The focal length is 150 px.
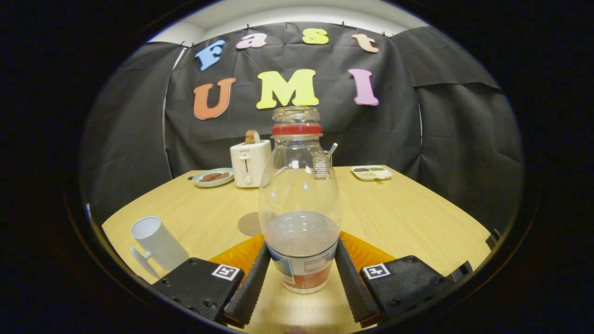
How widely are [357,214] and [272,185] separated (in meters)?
0.292

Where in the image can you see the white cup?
(158, 245)

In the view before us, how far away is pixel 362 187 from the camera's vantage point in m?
0.462

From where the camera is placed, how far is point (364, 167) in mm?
631

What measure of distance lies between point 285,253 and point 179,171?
117.5 centimetres

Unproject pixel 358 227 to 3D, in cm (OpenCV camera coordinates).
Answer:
(11.7, 12.9, 28.0)

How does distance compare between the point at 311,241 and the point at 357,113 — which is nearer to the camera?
the point at 311,241

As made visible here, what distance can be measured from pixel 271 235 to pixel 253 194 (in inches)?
15.08

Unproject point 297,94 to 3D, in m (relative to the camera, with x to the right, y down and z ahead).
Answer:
(-0.023, -0.486, 0.725)

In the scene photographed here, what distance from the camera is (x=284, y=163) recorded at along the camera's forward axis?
0.094m

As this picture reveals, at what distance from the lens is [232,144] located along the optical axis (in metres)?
0.793

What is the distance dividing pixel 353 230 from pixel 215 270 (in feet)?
0.889

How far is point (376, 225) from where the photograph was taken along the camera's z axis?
0.279 metres

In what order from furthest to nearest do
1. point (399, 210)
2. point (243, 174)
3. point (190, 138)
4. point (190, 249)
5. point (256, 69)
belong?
point (190, 138)
point (256, 69)
point (243, 174)
point (399, 210)
point (190, 249)

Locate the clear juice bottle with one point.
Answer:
(300, 204)

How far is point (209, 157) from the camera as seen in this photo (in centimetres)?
81.7

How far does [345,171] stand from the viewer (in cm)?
62.0

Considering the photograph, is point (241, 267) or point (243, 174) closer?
point (241, 267)

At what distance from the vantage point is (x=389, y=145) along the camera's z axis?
77.5 centimetres
